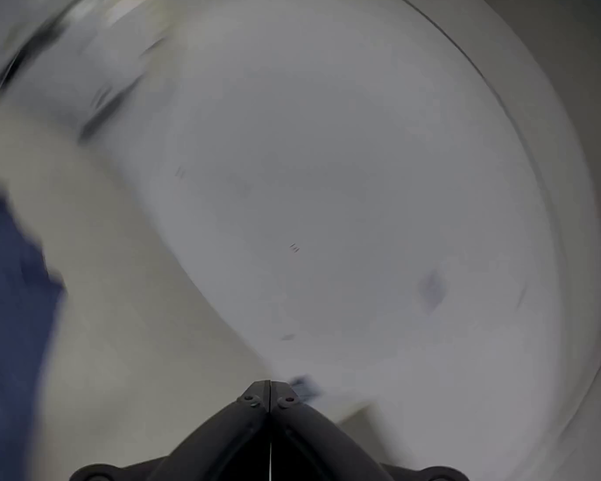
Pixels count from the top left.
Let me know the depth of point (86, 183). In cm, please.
57.9cm
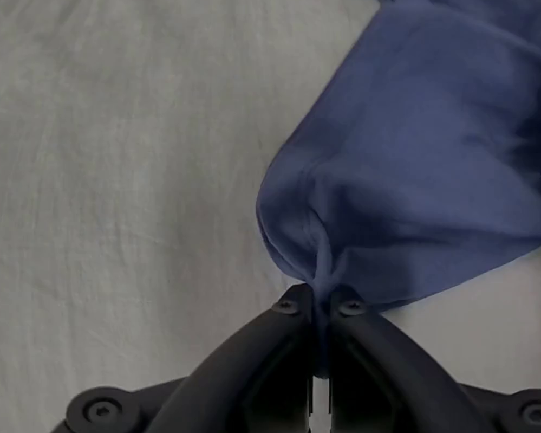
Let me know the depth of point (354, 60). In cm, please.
14.4cm
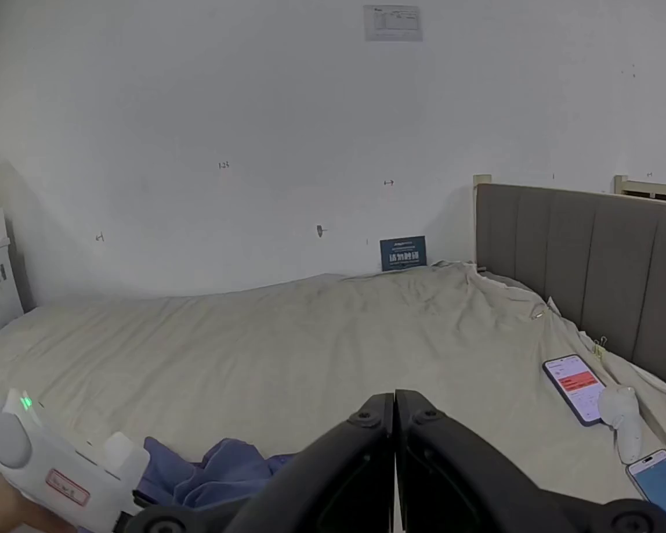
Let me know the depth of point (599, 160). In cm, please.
113.4cm
